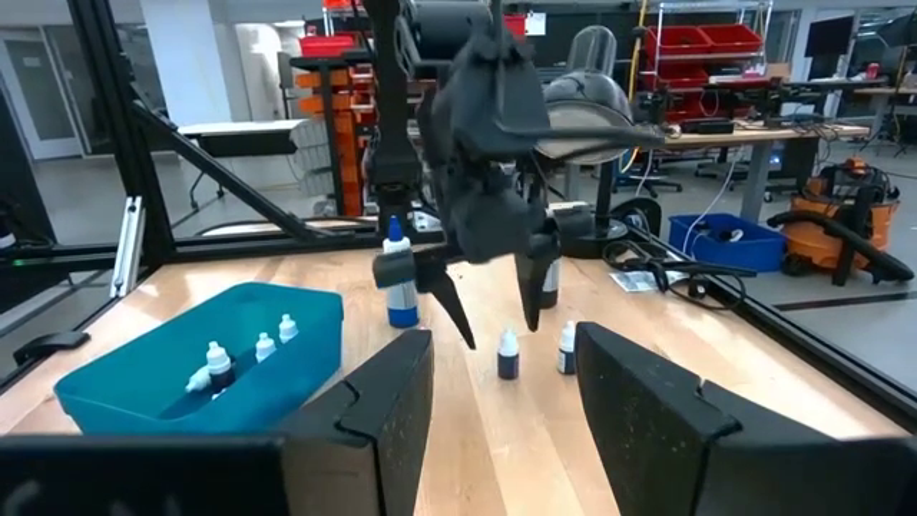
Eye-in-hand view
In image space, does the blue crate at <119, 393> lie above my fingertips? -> No.
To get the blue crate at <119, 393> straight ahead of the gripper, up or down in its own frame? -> Down.
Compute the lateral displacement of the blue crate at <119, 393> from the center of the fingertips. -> 27.2 centimeters left.
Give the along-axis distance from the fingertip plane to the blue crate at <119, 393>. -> 19.6 centimeters.
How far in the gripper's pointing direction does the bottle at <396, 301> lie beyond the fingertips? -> 35.3 centimeters.
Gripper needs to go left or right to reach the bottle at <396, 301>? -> Left.
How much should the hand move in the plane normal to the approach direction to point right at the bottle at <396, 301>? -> 8.1 centimeters left; 16.0 centimeters down.
